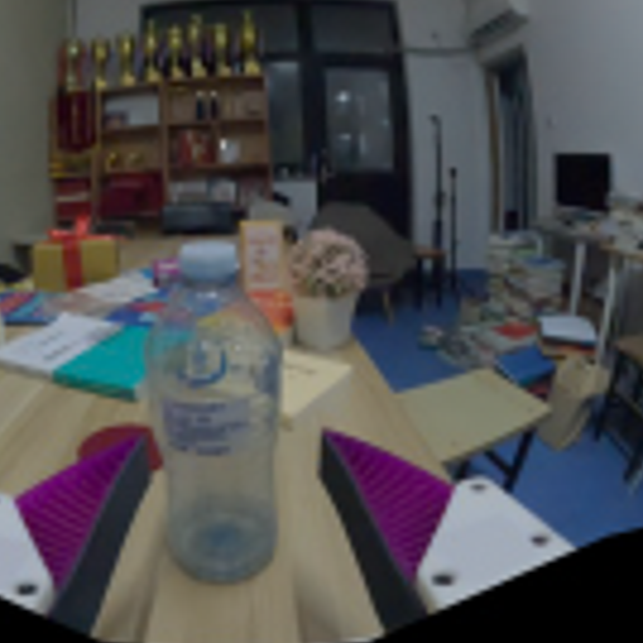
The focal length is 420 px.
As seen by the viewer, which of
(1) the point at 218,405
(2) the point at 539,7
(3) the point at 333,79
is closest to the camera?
(1) the point at 218,405

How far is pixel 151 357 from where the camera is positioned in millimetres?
195

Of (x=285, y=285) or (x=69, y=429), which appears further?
(x=285, y=285)

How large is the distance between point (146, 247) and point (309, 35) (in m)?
2.723

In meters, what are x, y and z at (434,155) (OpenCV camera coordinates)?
(1.096, -1.473, 3.566)

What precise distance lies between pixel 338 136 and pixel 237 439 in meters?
3.601

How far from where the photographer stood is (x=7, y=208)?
221.5 centimetres

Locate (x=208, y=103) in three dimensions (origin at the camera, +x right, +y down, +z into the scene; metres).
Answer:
(-0.844, -1.731, 2.918)

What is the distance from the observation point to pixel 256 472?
21.6 cm

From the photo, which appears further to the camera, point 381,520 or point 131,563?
point 131,563

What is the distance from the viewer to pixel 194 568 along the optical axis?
227mm

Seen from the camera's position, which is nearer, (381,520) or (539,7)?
(381,520)

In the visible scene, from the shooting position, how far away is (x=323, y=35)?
3.069 metres

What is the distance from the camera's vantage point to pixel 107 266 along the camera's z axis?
85.6 centimetres

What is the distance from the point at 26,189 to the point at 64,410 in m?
2.962

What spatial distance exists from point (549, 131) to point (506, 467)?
8.371ft

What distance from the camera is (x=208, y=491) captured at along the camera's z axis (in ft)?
0.679

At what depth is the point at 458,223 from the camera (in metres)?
3.810

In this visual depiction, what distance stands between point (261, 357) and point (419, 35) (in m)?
4.064

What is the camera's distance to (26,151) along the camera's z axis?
236.3cm

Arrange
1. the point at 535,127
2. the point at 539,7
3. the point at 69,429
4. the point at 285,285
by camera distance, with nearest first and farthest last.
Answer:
the point at 69,429, the point at 285,285, the point at 539,7, the point at 535,127

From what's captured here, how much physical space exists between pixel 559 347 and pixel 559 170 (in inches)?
56.05

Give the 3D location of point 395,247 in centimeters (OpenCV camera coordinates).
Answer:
(53.2, -50.6, 288.3)
